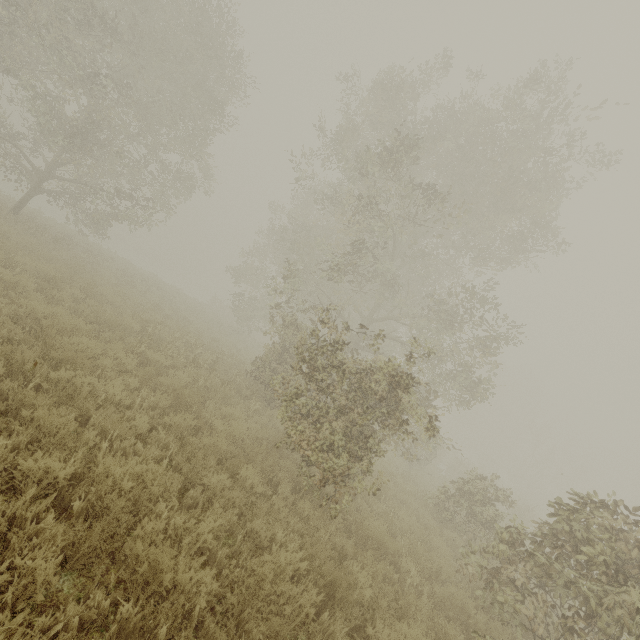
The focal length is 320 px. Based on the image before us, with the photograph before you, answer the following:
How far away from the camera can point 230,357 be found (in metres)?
14.0

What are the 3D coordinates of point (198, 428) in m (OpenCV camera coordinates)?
(-2.59, 2.31, 6.82)

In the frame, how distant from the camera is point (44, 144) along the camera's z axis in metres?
17.9

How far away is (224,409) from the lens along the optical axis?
7914mm

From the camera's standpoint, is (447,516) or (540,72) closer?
(447,516)

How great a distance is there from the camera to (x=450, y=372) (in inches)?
491

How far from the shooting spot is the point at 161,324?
12047 millimetres

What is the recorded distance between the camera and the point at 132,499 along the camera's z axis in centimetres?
389

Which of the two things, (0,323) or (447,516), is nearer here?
(0,323)

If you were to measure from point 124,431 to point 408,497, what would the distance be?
9185 mm

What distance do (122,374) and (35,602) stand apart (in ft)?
16.8

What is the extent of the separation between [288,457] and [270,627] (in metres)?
5.08

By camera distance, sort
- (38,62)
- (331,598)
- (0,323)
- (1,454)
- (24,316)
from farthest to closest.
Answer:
(38,62)
(24,316)
(0,323)
(331,598)
(1,454)

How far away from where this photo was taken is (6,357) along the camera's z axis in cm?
477

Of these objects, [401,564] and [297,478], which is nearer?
[401,564]

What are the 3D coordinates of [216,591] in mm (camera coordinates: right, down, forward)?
(-1157, 3034, 3576)

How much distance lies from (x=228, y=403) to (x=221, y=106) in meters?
14.2

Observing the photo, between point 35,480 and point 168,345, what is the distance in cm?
717

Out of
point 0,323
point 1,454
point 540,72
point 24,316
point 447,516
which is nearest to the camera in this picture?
point 1,454

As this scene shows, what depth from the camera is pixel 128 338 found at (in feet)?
30.2

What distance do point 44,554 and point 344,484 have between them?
507 centimetres

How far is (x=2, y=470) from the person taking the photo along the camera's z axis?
11.3ft
